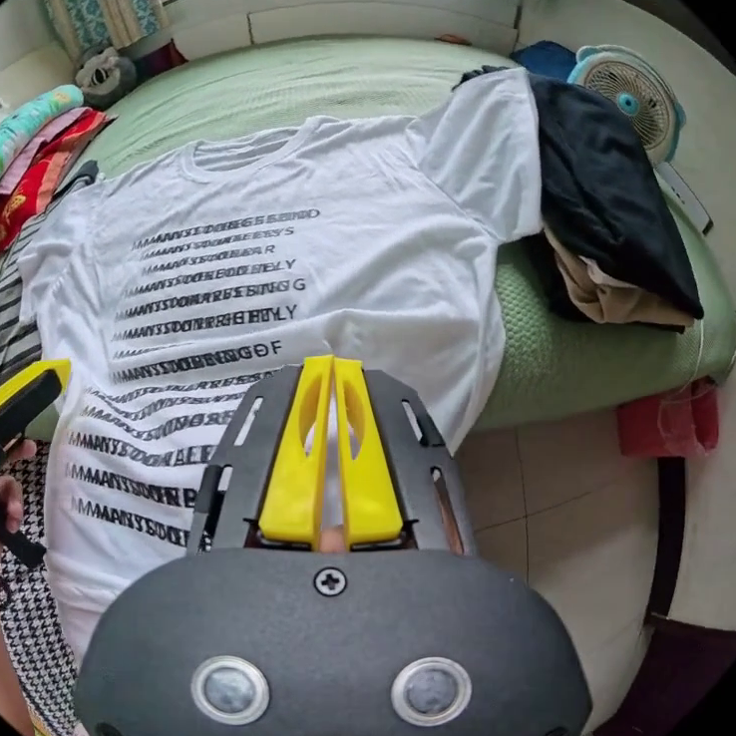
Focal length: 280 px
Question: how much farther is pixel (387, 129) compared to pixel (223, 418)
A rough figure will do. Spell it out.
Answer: thirteen centimetres

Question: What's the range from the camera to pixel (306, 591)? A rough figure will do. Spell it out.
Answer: four centimetres

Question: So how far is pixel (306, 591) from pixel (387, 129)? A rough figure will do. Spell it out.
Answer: forty-four centimetres

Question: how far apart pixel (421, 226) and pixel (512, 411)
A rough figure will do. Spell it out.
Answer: nineteen centimetres

